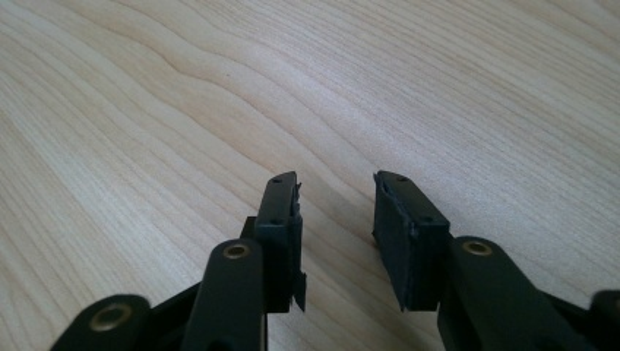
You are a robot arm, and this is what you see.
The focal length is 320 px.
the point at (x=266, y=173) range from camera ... 13 cm
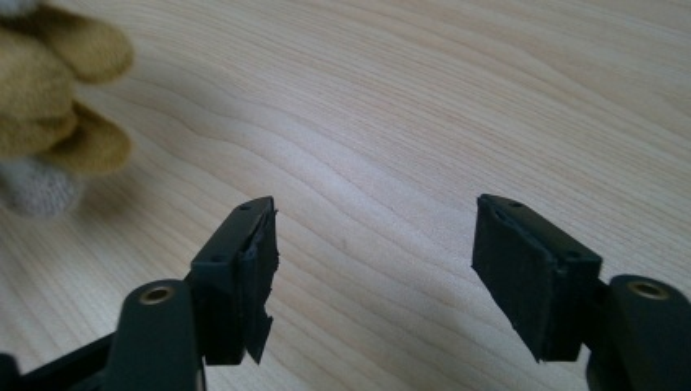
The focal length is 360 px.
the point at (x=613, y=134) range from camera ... 15 cm
